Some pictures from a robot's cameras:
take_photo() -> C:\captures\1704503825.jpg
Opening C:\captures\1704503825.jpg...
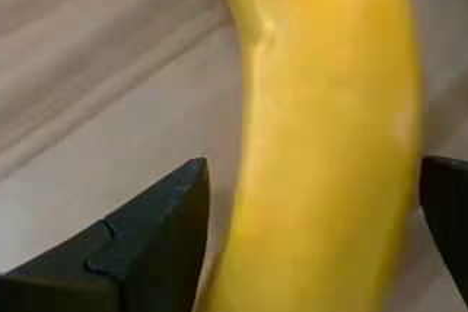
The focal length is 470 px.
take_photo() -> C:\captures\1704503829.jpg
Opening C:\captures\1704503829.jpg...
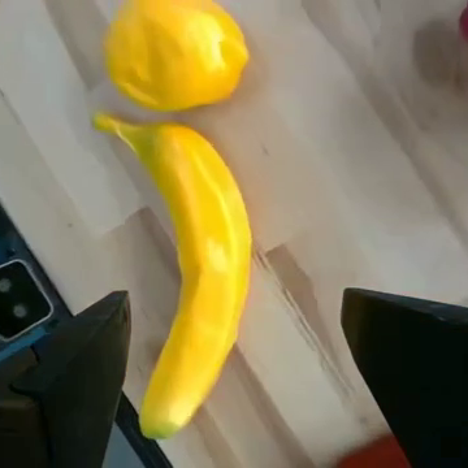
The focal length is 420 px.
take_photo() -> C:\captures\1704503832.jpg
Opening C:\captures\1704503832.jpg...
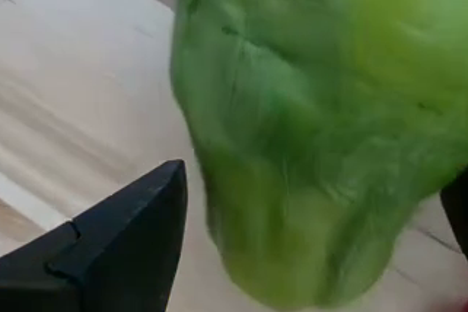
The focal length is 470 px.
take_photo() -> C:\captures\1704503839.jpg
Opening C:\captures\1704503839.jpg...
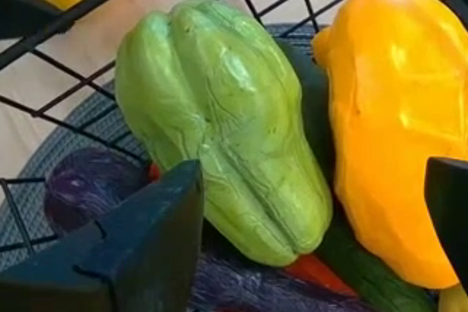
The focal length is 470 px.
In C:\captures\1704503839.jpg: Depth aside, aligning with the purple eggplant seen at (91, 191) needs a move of 8cm left and 4cm down.
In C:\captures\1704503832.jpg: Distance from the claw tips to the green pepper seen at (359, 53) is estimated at 4cm.
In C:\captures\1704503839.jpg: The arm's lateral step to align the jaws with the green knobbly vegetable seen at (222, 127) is 3cm left.
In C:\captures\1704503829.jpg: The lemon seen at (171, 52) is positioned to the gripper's left.
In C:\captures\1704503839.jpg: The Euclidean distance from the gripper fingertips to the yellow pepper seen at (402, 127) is 6cm.
